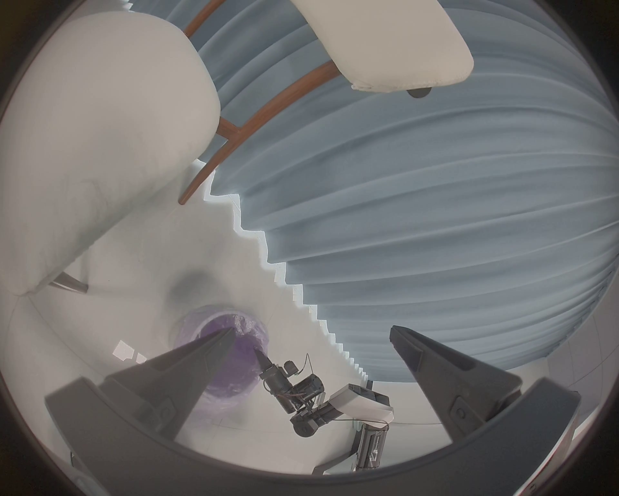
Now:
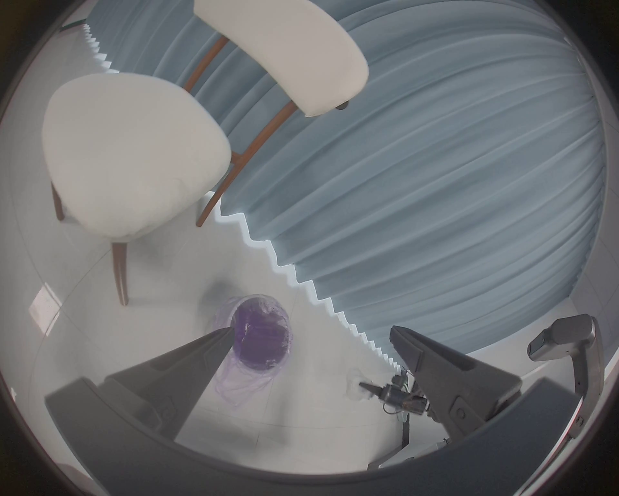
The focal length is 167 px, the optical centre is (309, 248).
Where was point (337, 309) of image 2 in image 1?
[320, 316]
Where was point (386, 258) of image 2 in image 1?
[388, 283]
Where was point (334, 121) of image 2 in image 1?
[379, 110]
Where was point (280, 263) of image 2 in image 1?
[270, 260]
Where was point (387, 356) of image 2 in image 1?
[358, 365]
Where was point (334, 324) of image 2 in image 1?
[314, 329]
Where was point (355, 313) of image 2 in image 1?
[339, 325]
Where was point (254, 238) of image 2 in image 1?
[246, 227]
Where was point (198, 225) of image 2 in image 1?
[181, 202]
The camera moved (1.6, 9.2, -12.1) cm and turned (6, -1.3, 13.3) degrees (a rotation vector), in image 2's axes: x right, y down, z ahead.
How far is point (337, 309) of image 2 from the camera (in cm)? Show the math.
Same point in image 1: (320, 316)
Lens distortion: small
Without the rotation = (320, 316) rotated by (-6, 1.3, -13.3) degrees = (343, 332)
Shift in y = 332 - 309 = 23 px
Pixels from centre = 332 - 248 = 84 px
Depth = (focal length * move down - pixels from centre * move ahead) / shift = (167 * 9.2 - 84 * (-12.1)) / 23 = (1536.4 - (-1016.4)) / 23 = 2552.8 / 23 = 111.0 cm
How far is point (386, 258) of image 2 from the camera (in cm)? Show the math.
Same point in image 1: (388, 283)
Lens distortion: small
Without the rotation = (388, 283) rotated by (-6, 1.3, -13.3) degrees = (403, 282)
Shift in y = 282 - 258 = 24 px
Pixels from centre = 282 - 248 = 34 px
Depth = (focal length * move down - pixels from centre * move ahead) / shift = (167 * 9.2 - 34 * (-12.1)) / 24 = (1536.4 - (-411.4)) / 24 = 1947.8 / 24 = 81.2 cm
